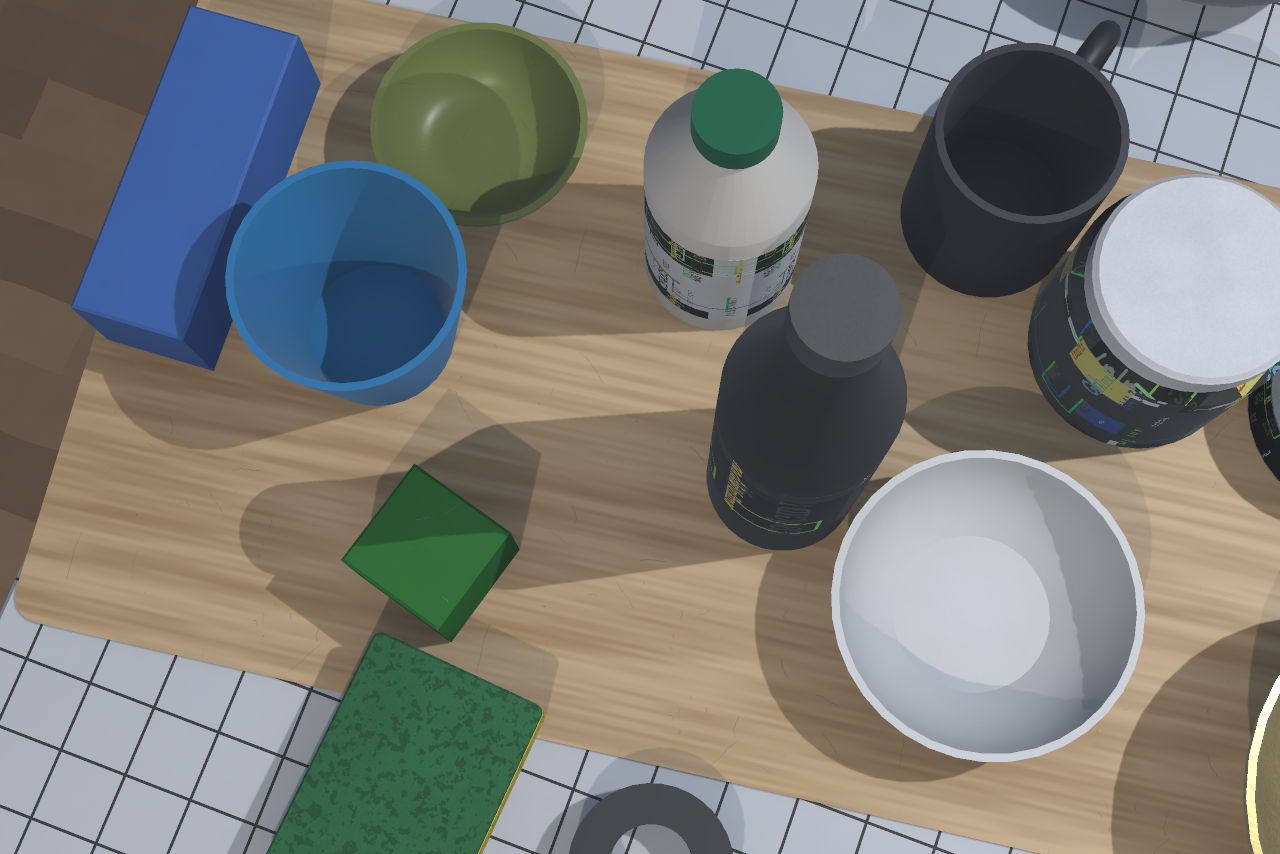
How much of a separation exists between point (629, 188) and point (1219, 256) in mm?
238

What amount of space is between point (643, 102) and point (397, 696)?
267 mm

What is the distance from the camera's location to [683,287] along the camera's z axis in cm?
64.1

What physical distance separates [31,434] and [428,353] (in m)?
0.848

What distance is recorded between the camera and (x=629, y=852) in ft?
2.096

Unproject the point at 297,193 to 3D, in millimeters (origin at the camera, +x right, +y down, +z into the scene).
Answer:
(-128, -87, 624)

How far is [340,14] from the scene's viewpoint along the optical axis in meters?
0.716

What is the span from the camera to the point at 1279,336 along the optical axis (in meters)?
0.581

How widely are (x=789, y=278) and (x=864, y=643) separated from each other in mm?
147

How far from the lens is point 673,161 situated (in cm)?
57.2

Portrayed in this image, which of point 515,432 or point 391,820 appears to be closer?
point 391,820

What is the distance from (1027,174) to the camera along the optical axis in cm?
69.3

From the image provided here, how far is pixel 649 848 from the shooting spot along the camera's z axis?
63.9 centimetres

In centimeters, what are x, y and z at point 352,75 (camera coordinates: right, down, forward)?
(-12.2, -14.9, 71.0)

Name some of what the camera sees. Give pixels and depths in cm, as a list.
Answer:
- jar (1162, 312): 58.3 cm
- bowl (988, 606): 65.3 cm

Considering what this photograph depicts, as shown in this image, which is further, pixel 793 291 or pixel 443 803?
pixel 443 803

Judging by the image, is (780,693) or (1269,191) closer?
(780,693)

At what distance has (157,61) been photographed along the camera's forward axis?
4.640 feet
